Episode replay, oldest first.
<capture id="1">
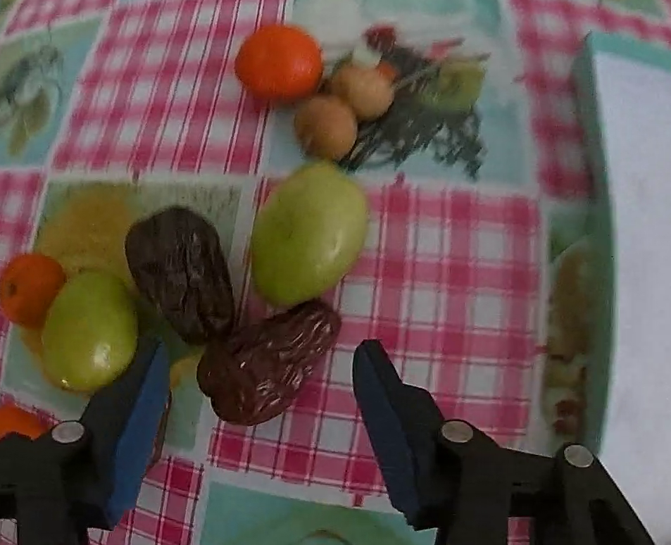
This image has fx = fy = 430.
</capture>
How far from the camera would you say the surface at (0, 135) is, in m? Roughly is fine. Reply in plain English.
About 0.21 m from the camera.
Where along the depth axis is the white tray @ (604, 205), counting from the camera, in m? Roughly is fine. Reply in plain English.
Estimated at 0.14 m.
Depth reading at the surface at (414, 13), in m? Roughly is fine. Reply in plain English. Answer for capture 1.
Roughly 0.19 m.
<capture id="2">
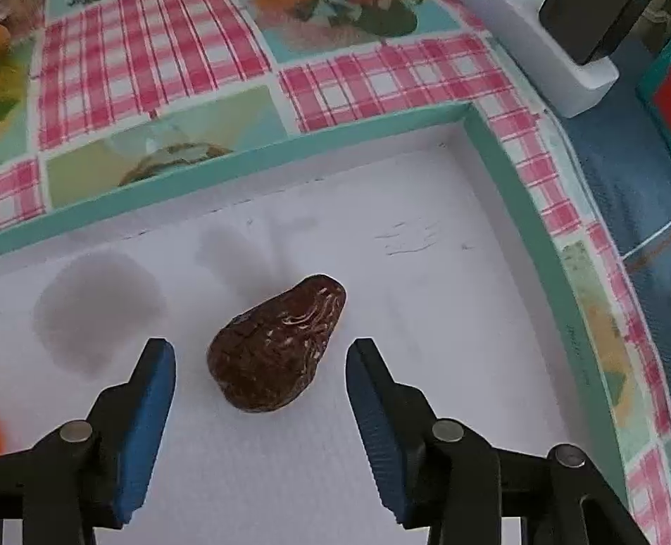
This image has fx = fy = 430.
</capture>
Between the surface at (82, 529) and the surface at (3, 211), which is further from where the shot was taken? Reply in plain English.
The surface at (3, 211) is further.
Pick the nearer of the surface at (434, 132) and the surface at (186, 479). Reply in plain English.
The closer one is the surface at (186, 479).
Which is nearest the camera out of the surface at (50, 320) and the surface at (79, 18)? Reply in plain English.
The surface at (50, 320) is in front.
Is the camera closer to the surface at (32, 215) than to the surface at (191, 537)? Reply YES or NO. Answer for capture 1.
NO
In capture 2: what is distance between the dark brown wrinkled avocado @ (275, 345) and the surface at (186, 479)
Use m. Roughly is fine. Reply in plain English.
0.07 m or so.
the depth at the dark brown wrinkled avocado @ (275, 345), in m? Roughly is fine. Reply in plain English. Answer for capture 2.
Roughly 0.13 m from the viewpoint.
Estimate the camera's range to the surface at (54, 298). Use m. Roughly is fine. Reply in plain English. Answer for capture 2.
About 0.15 m.
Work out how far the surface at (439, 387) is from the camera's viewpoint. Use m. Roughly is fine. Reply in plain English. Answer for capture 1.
Maybe 0.16 m.
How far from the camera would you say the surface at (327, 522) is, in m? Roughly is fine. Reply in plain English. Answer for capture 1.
Approximately 0.15 m.
